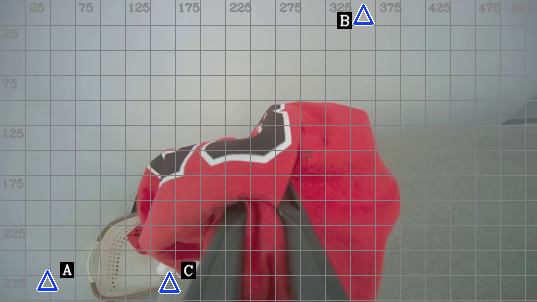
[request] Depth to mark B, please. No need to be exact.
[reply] 34 centimeters
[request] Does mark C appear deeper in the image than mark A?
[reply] No
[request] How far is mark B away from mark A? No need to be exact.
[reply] 89 centimeters
